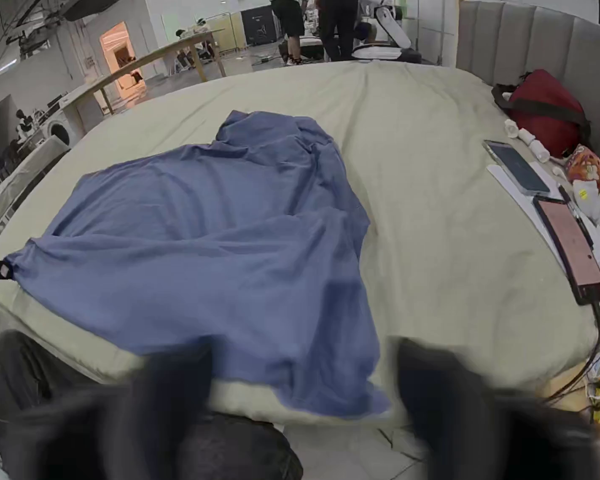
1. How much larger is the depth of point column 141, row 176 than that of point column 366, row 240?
I'd say 5 inches.
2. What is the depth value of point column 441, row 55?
Depth: 82 inches.
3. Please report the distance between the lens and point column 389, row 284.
Somewhere near 8 inches.
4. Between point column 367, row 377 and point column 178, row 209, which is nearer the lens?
Point column 367, row 377 is nearer the lens.
